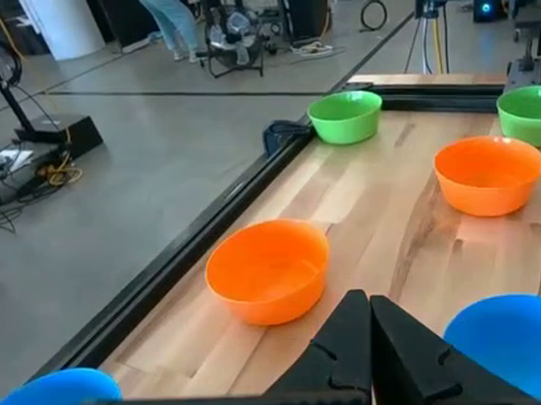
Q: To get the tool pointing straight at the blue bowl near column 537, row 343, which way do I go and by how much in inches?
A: 5.7 inches to the right / 5.1 inches down
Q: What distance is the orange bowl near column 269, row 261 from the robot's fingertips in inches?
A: 14.0 inches
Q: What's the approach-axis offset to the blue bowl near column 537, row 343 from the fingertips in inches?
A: 7.0 inches
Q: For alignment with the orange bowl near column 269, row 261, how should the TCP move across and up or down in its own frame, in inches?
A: 3.2 inches to the left / 4.8 inches down
